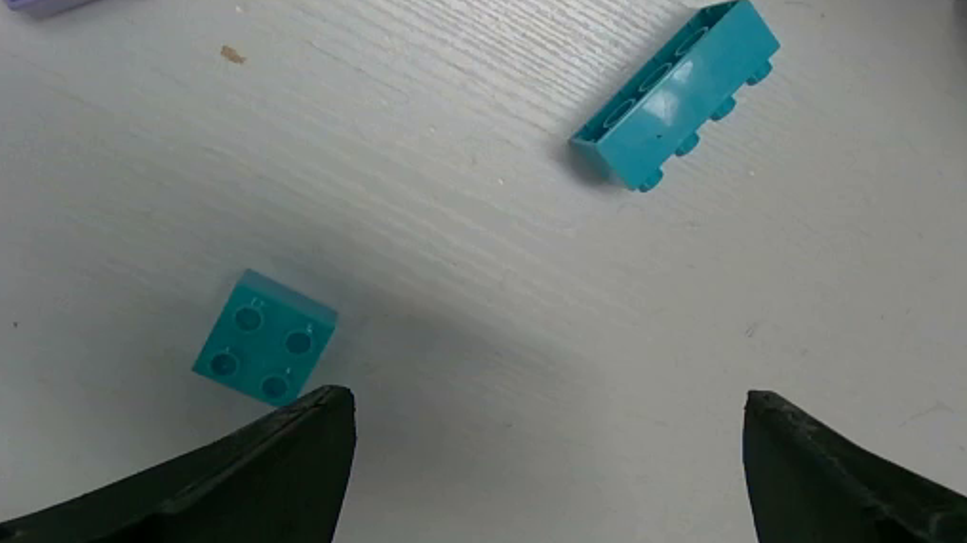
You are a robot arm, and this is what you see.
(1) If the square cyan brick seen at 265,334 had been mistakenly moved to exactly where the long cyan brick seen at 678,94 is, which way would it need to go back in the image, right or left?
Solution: left
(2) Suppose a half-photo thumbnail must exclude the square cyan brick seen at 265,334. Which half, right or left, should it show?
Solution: right
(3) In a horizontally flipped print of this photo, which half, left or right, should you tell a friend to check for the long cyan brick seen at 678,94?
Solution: left
